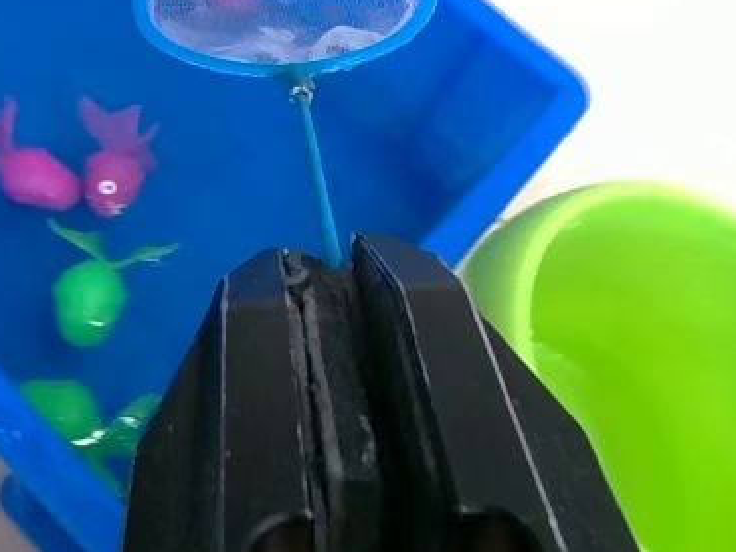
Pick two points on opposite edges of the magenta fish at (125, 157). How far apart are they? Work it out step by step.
Physical size ~ 2.0 cm
Edges: (90, 157), (153, 157)
Size in the image = 153 - 90 = 63 px
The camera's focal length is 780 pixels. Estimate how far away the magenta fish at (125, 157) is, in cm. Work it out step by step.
Distance from the camera = focal length * physical size / size in the image = 780 * 2.0 / 63 = 24.8 cm
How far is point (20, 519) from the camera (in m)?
0.202
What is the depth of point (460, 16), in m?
0.267
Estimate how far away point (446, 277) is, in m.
0.076
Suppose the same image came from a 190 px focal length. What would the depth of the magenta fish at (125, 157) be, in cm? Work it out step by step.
Distance from the camera = focal length * physical size / size in the image = 190 * 2.0 / 63 = 6.0 cm
